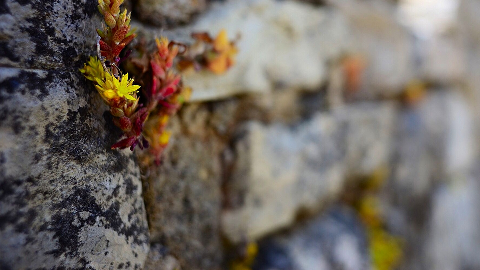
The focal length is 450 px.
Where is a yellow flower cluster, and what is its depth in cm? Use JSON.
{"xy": [109, 82], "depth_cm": 16.9}
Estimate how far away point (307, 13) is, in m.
0.310
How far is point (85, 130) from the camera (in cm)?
17.3
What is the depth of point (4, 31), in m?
0.156
